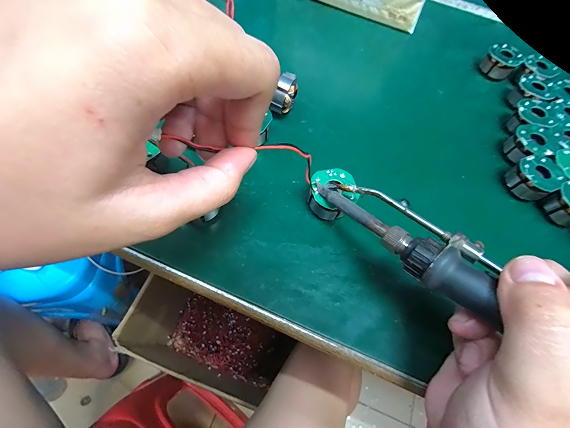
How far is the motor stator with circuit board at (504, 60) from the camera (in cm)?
28.2
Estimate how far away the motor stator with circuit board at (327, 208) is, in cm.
19.3
